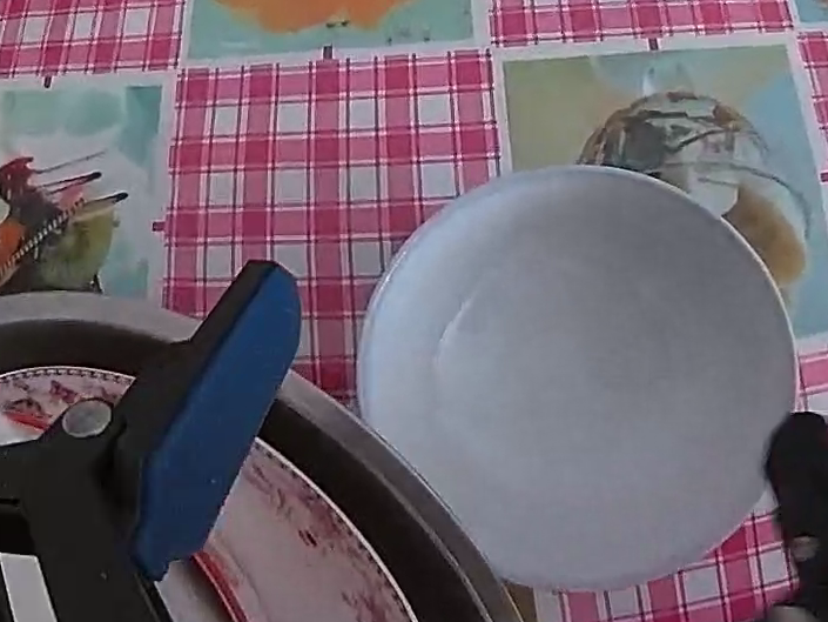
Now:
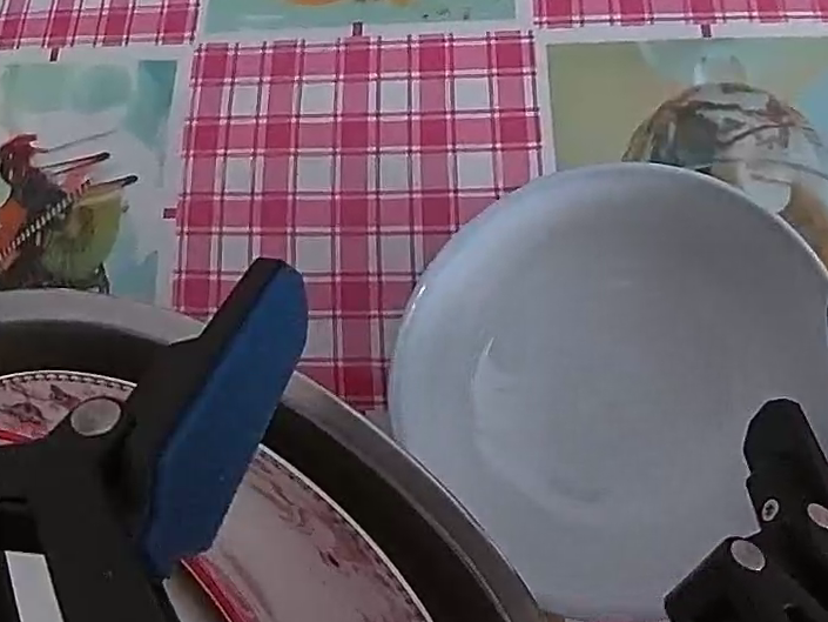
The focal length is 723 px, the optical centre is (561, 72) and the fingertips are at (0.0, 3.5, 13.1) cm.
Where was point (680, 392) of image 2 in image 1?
[633, 376]
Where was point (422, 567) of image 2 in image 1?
[394, 545]
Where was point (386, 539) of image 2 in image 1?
[361, 517]
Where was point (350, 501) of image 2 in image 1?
[327, 482]
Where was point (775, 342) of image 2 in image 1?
[721, 330]
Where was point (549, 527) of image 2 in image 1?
[510, 504]
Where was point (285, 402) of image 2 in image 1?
[280, 397]
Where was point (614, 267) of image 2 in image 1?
[568, 264]
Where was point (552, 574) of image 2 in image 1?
[514, 548]
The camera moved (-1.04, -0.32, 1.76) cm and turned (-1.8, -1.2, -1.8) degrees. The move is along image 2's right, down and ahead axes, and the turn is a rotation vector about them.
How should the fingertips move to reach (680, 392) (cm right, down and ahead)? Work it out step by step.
Match in image 1: (633, 376)
Lens distortion: too large to triangulate
Depth ≈ 17.9 cm
Right of the camera ≈ 3.2 cm
Down from the camera ≈ 8.6 cm
Offset = (right, down, depth) − fingertips = (3.2, 8.6, 17.9) − (0.0, 3.5, 13.1) = (3.2, 5.1, 4.8) cm
Between the fingers? no
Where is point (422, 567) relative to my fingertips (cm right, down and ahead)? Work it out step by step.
Match in image 1: (394, 545)
Lens distortion: too large to triangulate
Depth ≈ 12.9 cm
Right of the camera ≈ -3.1 cm
Down from the camera ≈ 10.8 cm
Offset = (right, down, depth) − fingertips = (-3.1, 10.8, 12.9) − (0.0, 3.5, 13.1) = (-3.1, 7.3, -0.2) cm
Between the fingers? no
